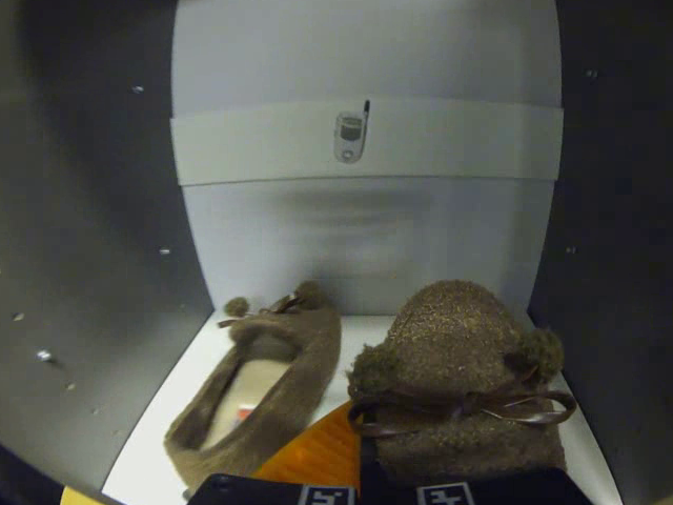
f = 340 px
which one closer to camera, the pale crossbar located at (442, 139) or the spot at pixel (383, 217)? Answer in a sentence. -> Comparing the pale crossbar located at (442, 139) and the spot at pixel (383, 217), the smaller distance from the camera belongs to the pale crossbar located at (442, 139).
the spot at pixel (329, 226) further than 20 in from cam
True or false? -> false
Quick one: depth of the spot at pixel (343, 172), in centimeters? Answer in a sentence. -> The z-distance from the camera to the spot at pixel (343, 172) is 27.4 cm.
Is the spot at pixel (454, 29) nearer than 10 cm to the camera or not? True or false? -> false
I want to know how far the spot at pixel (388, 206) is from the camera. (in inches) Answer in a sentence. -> The spot at pixel (388, 206) appears at a camera distance of 11.1 in.
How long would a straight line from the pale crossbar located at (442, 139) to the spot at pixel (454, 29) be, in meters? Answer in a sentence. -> The straight-line distance between the pale crossbar located at (442, 139) and the spot at pixel (454, 29) is 0.106 m.
